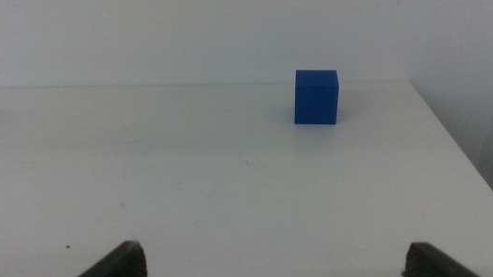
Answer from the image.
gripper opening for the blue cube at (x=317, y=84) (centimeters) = 4.9
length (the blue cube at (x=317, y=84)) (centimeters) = 6.9
